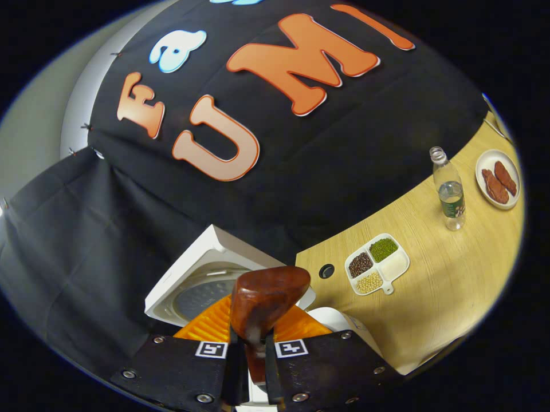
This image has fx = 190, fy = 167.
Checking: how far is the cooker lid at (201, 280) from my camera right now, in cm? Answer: 20.2 centimeters
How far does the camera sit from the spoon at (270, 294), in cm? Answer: 6.8 centimeters
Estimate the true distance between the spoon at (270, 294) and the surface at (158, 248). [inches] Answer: 35.7 inches
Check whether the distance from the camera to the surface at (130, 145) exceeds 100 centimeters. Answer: Nope
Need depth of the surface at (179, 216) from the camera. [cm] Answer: 78.4 centimeters
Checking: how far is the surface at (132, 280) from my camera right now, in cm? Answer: 58.6 centimeters
